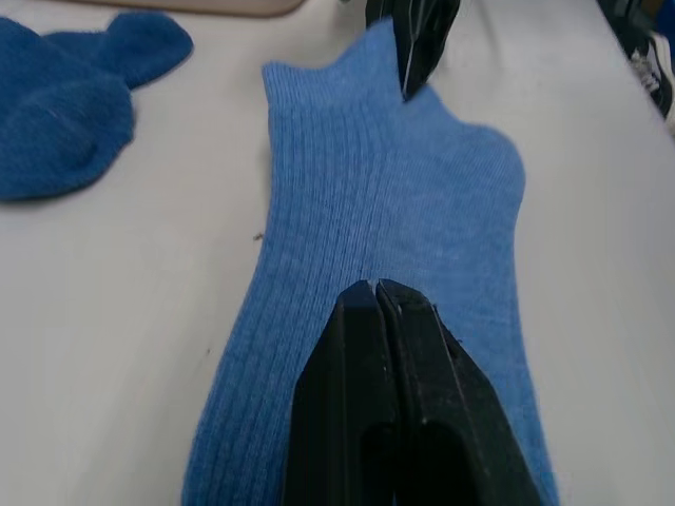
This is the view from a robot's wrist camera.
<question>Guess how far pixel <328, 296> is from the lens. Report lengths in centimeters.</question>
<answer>10.6 centimeters from the camera.</answer>
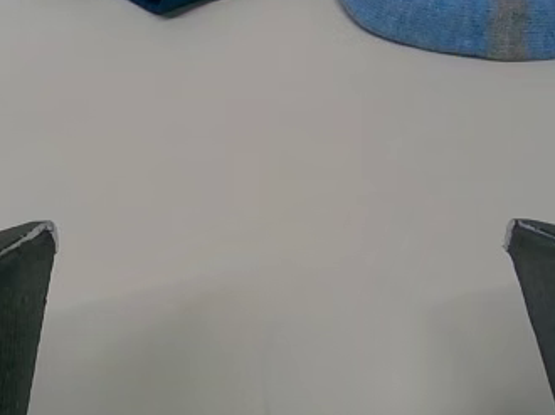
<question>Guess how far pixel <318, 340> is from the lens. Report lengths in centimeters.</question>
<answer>12.4 centimeters from the camera.</answer>
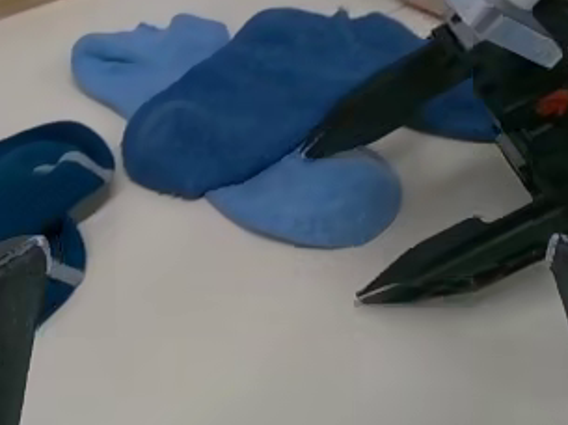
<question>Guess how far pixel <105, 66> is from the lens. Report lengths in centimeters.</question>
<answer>40.6 centimeters from the camera.</answer>
